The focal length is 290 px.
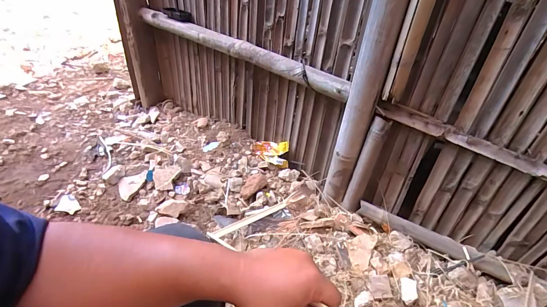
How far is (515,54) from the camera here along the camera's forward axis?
1.952ft

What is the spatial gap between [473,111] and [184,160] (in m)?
0.877

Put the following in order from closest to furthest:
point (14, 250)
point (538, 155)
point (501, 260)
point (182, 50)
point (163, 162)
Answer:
point (14, 250), point (538, 155), point (501, 260), point (163, 162), point (182, 50)

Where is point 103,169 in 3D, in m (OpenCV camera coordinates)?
(-0.624, 0.058, 1.058)

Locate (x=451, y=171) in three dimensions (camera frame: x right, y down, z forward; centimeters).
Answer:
(46.6, 4.6, 75.6)

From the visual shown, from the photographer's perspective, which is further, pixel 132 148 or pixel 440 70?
pixel 132 148

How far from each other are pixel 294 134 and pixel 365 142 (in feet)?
0.943

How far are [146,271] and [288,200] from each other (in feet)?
2.188

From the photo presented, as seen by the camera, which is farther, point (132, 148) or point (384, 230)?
point (132, 148)

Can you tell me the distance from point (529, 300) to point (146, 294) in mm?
900

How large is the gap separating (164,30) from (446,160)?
43.31 inches

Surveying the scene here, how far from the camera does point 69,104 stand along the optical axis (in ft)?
4.481

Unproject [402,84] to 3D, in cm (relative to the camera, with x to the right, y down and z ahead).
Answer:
(31.6, -17.0, 70.8)

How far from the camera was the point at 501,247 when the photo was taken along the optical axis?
77.8 centimetres

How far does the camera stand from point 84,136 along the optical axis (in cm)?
120.3

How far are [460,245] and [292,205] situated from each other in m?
0.485

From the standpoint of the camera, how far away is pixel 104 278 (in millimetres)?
276

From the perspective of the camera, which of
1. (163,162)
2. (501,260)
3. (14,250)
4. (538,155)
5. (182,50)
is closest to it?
(14,250)

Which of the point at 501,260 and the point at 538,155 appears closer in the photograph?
the point at 538,155

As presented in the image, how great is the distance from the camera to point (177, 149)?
1085mm

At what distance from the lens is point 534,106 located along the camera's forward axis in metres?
0.621

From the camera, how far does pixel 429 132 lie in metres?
0.733

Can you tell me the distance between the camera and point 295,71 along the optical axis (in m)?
0.848
